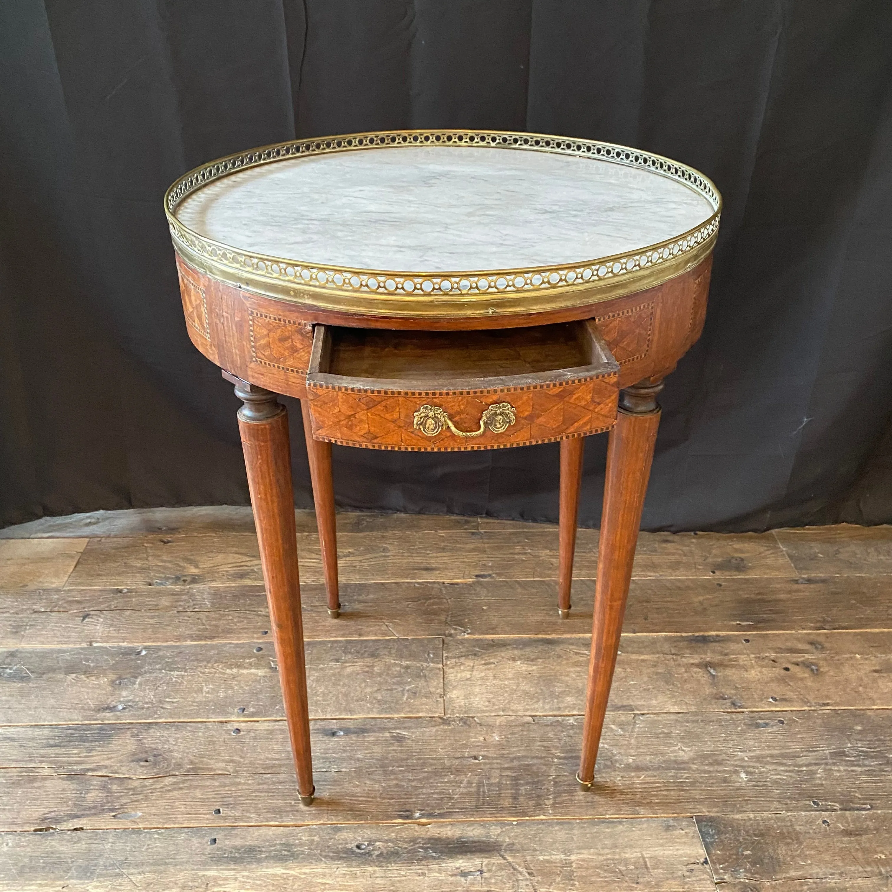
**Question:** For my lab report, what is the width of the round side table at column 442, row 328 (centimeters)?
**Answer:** About 58.9 cm.

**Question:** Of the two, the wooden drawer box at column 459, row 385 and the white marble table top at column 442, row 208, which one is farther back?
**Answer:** The white marble table top.

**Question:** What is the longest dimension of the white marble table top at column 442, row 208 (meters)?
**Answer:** About 0.668 m.

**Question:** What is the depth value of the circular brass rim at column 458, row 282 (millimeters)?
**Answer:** About 1368 mm.

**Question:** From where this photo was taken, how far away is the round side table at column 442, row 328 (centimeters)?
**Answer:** About 139.5 cm.

